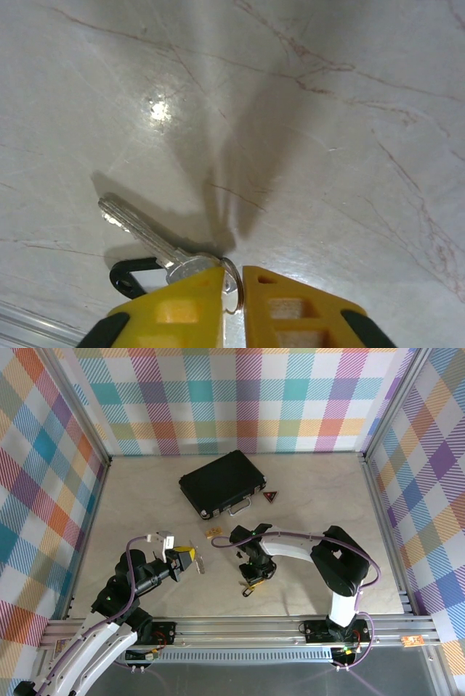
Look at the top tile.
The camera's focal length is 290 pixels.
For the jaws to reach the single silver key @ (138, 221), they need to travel 3 cm to the left, 2 cm up and 1 cm forward.
